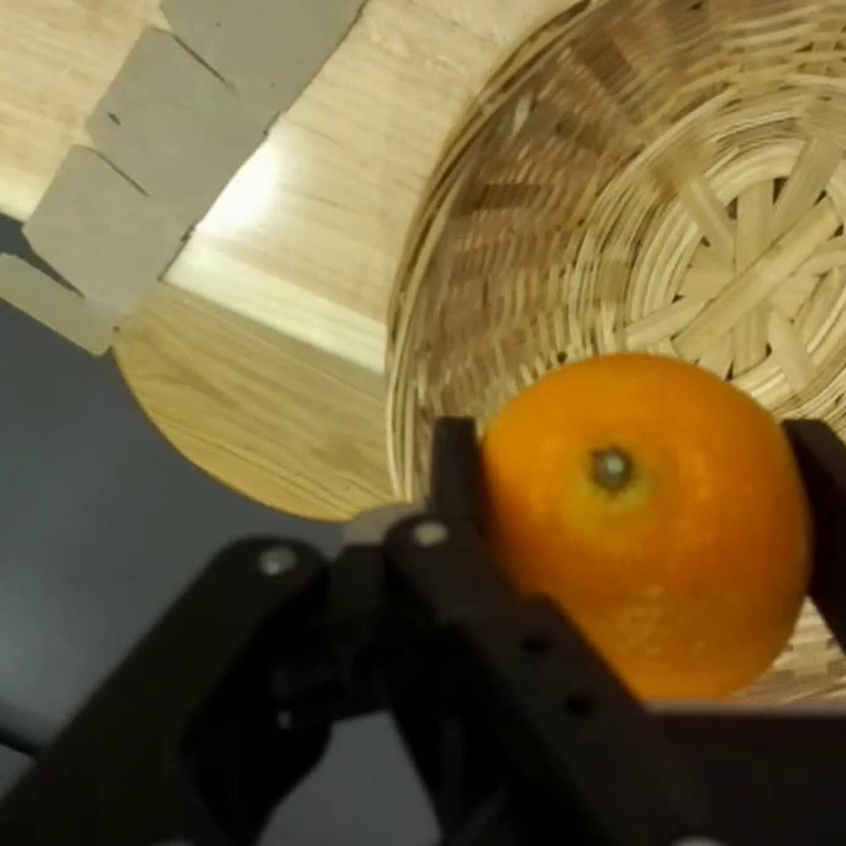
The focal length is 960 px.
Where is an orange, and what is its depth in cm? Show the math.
Pixel: (667, 557)
Edge pixels: (525, 389), (790, 636)
Span in the image = √((790 - 525)² + (636 - 389)²) = 362 px
True span ≈ 5.4 cm
Distance from the camera = focal length × true span / span in the image = 960 × 5.4 / 362 = 14.3 cm
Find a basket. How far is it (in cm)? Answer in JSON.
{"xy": [800, 267], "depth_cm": 26.3}
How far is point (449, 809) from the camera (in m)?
0.104
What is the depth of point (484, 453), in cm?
15.0
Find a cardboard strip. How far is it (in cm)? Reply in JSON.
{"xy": [180, 109], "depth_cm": 28.3}
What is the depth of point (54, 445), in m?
1.665
